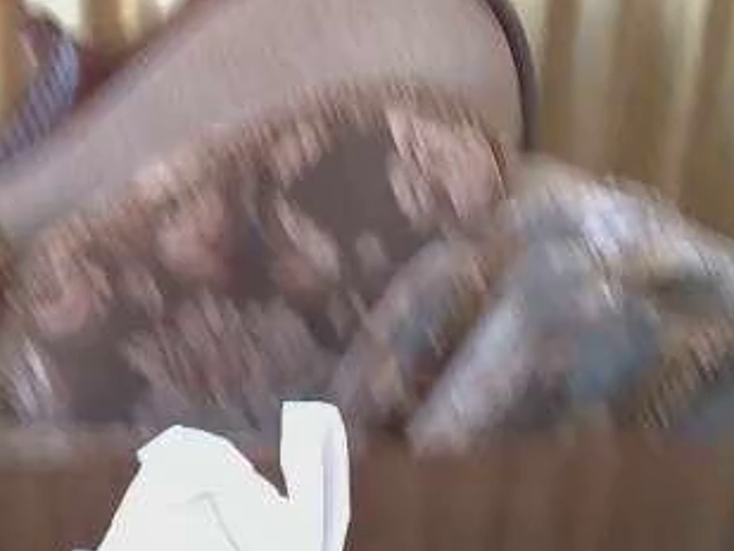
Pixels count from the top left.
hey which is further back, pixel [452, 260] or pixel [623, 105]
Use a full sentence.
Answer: Of pixel [452, 260] and pixel [623, 105], the more remote from the camera is pixel [623, 105].
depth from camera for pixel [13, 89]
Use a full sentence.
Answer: The distance between the lens and pixel [13, 89] is 197 cm.
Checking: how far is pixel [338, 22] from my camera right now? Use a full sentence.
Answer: Pixel [338, 22] sits 148 cm from the camera.
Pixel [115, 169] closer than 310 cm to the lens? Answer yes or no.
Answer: yes
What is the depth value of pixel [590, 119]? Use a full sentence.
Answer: The camera sees pixel [590, 119] at a depth of 224 cm.
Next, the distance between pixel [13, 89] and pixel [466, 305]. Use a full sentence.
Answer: Going straight from pixel [13, 89] to pixel [466, 305] covers 136 cm.
